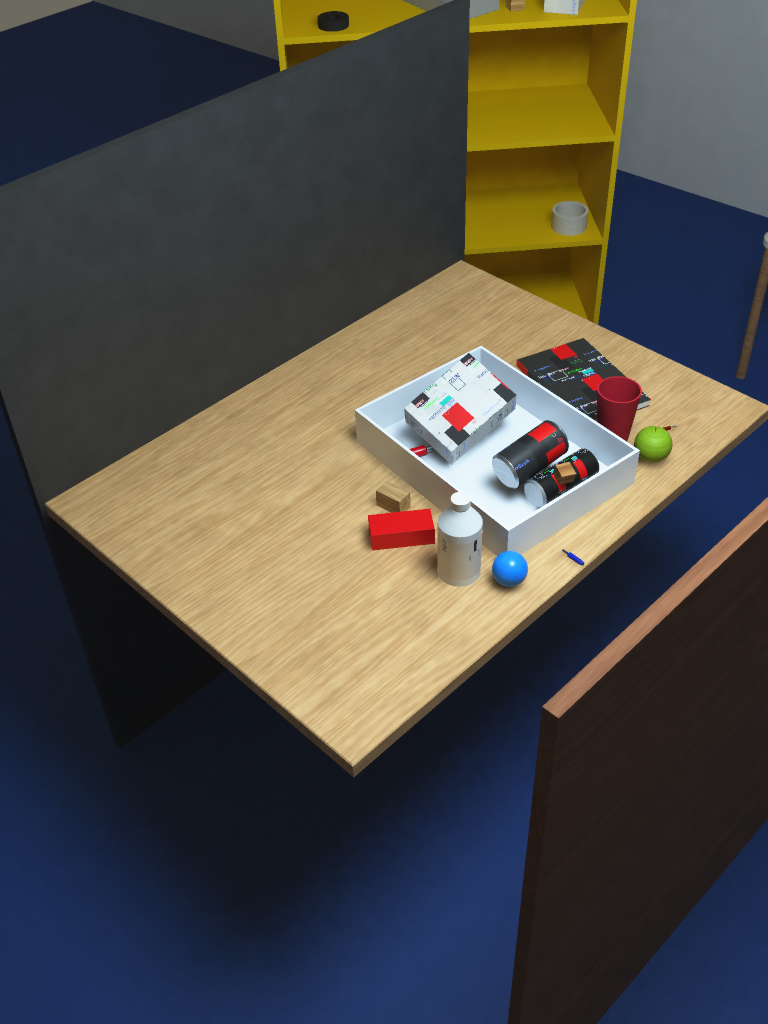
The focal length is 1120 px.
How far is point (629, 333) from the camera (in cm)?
351.3
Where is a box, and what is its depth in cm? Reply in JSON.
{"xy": [460, 408], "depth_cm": 196.0}
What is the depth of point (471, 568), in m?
1.754
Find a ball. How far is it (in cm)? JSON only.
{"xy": [510, 569], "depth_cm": 173.3}
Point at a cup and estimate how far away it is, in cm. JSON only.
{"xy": [618, 404], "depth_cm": 192.0}
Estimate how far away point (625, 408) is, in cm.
192.7
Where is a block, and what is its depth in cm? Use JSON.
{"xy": [564, 473], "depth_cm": 185.4}
